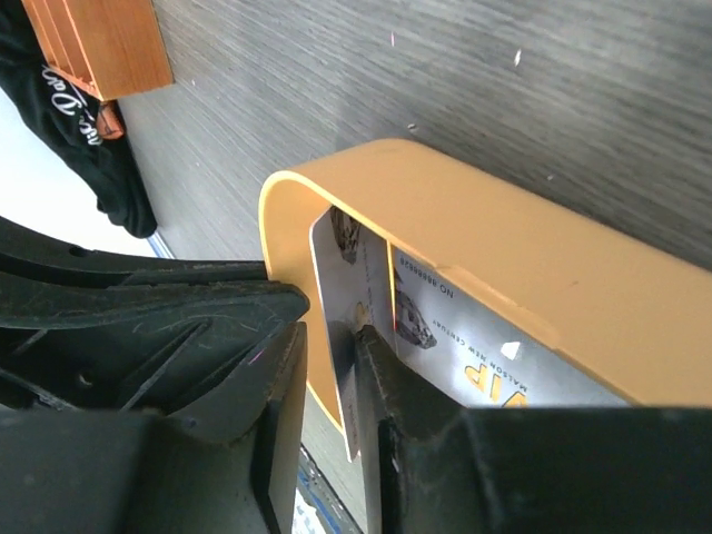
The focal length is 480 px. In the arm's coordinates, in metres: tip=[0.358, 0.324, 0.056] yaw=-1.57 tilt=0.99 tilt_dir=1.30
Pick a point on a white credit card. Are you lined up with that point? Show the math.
White credit card: at (348, 249)
Going straight down, the gripper lands at: (391, 301)
Error right in the image ~ -0.003 m
Error up in the image ~ 0.026 m
Image right, in the arm's axes = (cos(yaw), sin(yaw)) = (cos(-1.57), sin(-1.57)) = (0.001, -1.000)
Image up, in the arm's axes = (-sin(yaw), cos(yaw)) = (1.000, 0.001)
Move = error right * image right + error up * image up = -0.003 * (0.001, -1.000) + 0.026 * (1.000, 0.001) = (0.026, 0.003) m
Goal = tip + move = (0.358, 0.324) + (0.026, 0.003) = (0.384, 0.327) m
Distance to move = sqrt(0.026**2 + 0.003**2) = 0.026 m
Lined up (within 0.02 m)? 0.026 >= 0.02, so no
